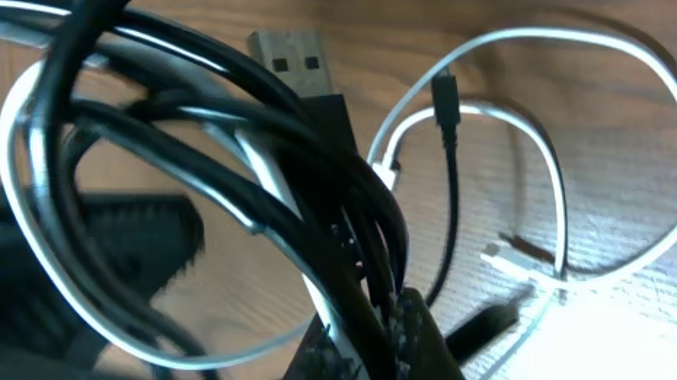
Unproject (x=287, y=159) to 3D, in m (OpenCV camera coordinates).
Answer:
(-0.010, -0.006, 0.099)

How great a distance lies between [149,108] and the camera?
3.79 inches

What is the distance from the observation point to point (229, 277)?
402mm

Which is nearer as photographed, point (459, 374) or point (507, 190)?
point (459, 374)

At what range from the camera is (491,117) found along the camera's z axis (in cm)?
21.4

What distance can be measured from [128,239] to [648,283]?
0.19 metres

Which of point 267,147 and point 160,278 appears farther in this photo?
point 160,278

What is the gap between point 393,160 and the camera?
10.17 inches

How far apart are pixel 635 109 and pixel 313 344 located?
0.16m

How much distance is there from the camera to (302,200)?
93mm

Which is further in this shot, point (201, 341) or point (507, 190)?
point (201, 341)

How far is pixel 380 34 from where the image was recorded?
0.25 meters

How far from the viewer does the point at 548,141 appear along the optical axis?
7.81 inches

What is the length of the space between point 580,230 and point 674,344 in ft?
0.18

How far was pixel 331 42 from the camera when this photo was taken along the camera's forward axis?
0.913 ft

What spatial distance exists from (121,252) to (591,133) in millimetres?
175

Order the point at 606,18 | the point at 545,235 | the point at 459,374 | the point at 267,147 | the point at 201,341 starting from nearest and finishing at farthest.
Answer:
the point at 459,374
the point at 267,147
the point at 606,18
the point at 545,235
the point at 201,341

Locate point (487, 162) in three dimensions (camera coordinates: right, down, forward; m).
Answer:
(0.070, -0.013, 0.220)

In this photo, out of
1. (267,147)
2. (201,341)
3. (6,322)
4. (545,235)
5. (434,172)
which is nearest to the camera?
(267,147)

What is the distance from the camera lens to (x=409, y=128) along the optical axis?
0.25 meters

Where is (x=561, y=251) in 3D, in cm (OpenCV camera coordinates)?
(9.7, 2.7, 20.2)

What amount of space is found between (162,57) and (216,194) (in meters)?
0.03

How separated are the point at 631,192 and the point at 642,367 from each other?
7.1 cm
